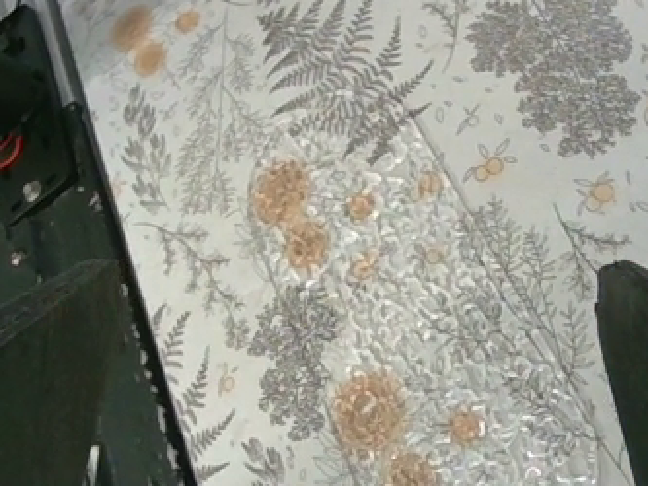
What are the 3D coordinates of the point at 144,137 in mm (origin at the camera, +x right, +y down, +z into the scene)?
(-124, -74, 588)

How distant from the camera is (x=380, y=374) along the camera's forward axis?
44.2 cm

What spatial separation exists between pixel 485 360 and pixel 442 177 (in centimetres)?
10.4

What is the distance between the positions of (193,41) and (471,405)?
13.00 inches

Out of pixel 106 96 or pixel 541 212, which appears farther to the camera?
pixel 106 96

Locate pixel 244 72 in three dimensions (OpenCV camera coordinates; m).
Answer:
(-0.053, -0.114, 0.560)

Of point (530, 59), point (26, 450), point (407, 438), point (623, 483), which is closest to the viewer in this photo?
point (26, 450)

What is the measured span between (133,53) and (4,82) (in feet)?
0.311

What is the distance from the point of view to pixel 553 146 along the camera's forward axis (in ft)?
1.418

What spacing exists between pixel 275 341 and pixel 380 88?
0.526 feet

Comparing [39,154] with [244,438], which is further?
[39,154]

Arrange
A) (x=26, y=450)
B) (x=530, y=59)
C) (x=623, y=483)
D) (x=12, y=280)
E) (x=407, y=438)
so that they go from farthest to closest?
(x=12, y=280), (x=530, y=59), (x=407, y=438), (x=623, y=483), (x=26, y=450)

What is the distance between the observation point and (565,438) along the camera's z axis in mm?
386

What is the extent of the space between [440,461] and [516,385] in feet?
0.170

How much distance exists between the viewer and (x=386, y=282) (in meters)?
0.456

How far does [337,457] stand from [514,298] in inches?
4.82

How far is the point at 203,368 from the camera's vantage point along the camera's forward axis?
50.1cm

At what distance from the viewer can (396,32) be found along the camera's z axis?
1.662 ft

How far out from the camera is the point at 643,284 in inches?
5.00

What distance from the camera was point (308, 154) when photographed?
51.0cm

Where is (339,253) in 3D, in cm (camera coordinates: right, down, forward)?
(0.9, 0.5, 47.8)

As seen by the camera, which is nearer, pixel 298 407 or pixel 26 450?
pixel 26 450

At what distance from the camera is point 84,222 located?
58.8cm
